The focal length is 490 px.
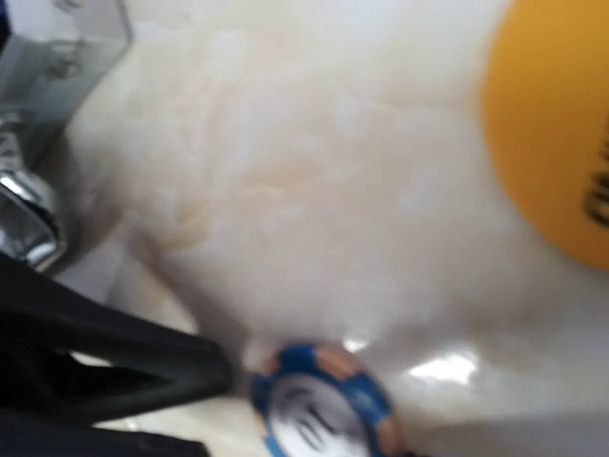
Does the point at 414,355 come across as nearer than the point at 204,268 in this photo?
Yes

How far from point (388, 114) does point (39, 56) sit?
3.51 inches

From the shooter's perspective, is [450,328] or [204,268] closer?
[450,328]

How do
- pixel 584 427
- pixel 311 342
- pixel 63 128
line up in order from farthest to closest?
pixel 63 128, pixel 311 342, pixel 584 427

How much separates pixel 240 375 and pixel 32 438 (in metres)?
0.053

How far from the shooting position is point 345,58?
8.8 centimetres

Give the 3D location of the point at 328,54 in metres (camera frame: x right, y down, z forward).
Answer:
(0.006, -0.033, 0.090)

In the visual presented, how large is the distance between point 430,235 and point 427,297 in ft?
0.038

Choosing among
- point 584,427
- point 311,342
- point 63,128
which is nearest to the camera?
point 584,427

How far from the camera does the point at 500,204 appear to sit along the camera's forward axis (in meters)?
0.075

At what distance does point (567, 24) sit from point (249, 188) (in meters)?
0.071

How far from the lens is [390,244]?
8.9cm

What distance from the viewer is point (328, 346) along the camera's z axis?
10.2 centimetres

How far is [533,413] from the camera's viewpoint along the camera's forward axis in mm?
77

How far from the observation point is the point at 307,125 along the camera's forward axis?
0.314 ft

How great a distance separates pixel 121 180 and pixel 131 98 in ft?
0.083

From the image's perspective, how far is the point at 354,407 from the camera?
97 mm

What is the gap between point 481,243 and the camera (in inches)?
3.08

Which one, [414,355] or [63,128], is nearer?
[414,355]

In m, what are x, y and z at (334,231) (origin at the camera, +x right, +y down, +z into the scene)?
(0.007, 0.001, 0.096)

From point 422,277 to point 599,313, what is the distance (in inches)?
1.22

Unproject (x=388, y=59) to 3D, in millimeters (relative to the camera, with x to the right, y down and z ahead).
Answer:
(16, -30, 83)

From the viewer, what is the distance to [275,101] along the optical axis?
0.100m
